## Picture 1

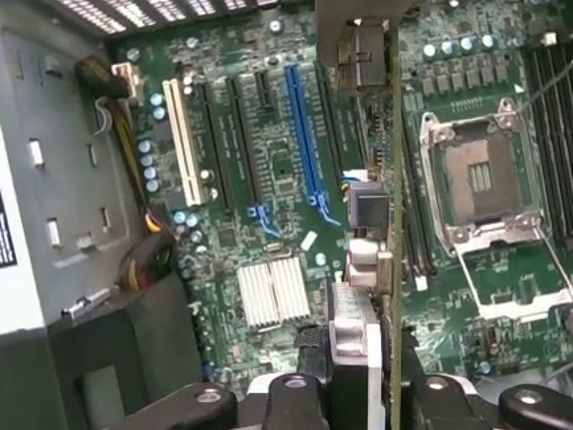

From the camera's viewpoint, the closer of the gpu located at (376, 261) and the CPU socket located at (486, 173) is the gpu.
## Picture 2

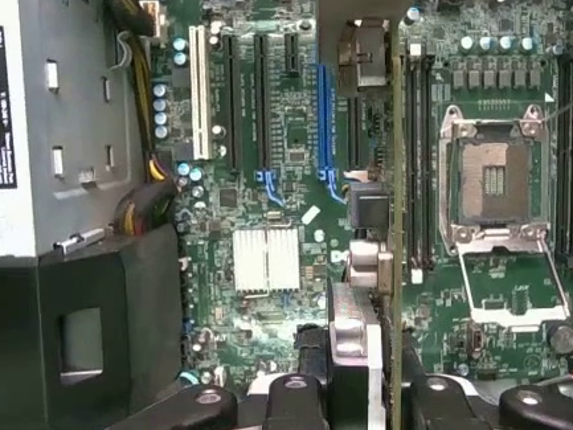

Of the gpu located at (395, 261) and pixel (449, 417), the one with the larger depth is the gpu located at (395, 261).
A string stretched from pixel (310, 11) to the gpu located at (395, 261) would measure 264 mm.
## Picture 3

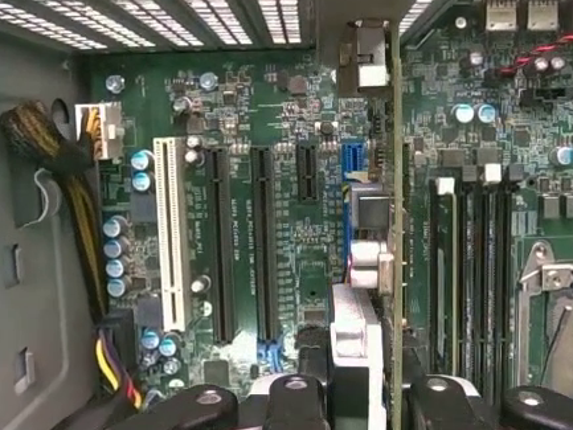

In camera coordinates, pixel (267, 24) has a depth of 182 mm.
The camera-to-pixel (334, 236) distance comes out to 241 mm.
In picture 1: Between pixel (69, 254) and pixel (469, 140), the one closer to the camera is pixel (69, 254).
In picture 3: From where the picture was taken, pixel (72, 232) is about 232 mm away.
